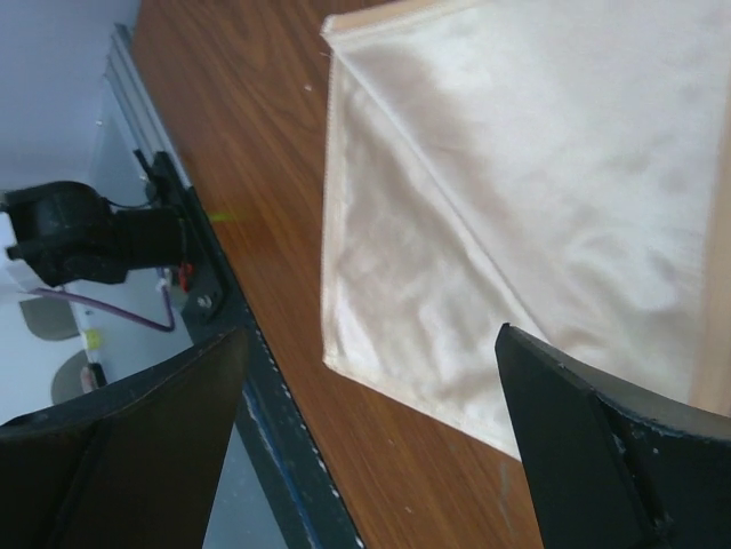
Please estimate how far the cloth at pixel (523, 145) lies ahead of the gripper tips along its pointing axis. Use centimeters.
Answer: 11.1cm.
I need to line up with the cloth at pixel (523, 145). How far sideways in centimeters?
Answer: 7.5cm to the right.
